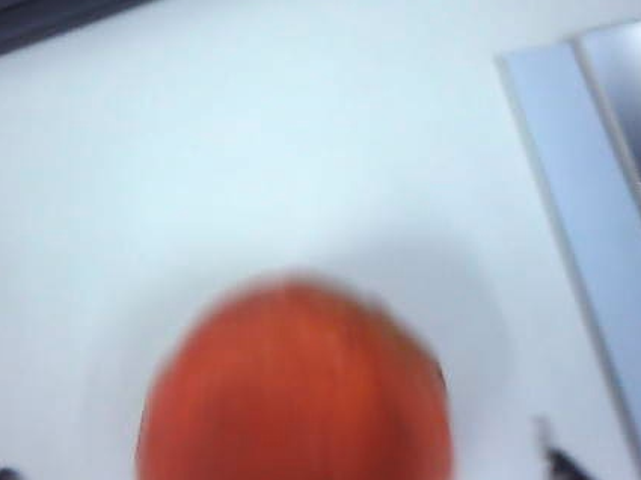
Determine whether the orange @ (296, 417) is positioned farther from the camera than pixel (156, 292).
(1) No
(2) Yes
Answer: (1)
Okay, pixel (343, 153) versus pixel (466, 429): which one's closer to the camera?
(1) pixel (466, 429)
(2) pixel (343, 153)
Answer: (1)
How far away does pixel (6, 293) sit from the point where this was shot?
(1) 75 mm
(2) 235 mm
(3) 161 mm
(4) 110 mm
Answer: (2)
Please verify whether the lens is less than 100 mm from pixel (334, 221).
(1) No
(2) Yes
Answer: (1)
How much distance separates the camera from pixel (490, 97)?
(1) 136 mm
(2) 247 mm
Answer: (2)
